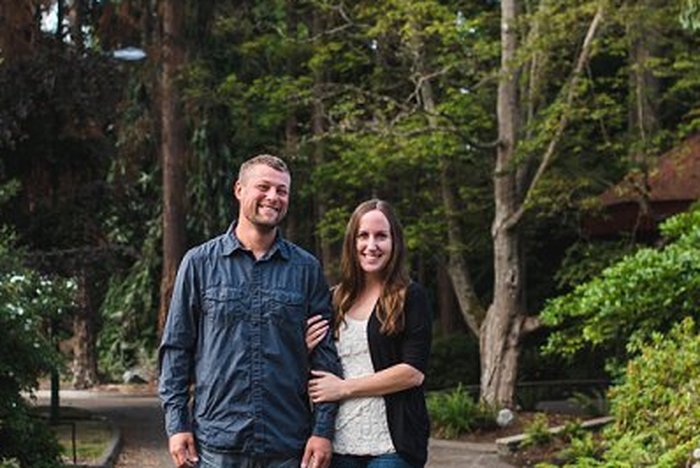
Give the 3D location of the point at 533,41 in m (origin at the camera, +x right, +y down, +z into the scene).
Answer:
(3.13, -3.27, 26.64)

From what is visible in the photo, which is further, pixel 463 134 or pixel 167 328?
pixel 463 134

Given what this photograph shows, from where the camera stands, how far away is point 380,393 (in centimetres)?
594

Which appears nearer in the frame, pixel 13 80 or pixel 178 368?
pixel 178 368

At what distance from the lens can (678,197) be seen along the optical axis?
99.4 ft

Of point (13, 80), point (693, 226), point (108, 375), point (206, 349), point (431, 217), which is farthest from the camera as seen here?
point (108, 375)

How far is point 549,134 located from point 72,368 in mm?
22598

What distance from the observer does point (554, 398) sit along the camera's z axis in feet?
111

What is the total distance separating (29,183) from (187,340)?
2232 centimetres

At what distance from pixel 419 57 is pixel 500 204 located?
3.10m

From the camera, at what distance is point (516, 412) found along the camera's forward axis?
97.5 ft

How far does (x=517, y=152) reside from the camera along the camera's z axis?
92.0 ft

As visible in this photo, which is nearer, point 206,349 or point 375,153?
point 206,349

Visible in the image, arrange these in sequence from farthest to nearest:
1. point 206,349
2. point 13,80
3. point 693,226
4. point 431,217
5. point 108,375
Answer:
point 108,375, point 431,217, point 13,80, point 693,226, point 206,349

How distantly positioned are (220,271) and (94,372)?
40900 millimetres

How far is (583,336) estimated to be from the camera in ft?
78.0

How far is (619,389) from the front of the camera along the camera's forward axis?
1760cm

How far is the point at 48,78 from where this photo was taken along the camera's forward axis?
26207mm

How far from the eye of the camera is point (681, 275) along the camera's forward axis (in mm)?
20608

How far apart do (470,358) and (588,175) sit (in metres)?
7.21

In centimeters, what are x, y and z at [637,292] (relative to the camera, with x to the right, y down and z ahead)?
(392, 80, 2116)

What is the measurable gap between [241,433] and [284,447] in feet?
0.56

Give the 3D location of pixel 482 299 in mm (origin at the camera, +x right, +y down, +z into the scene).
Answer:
(3139, 1558, 36930)
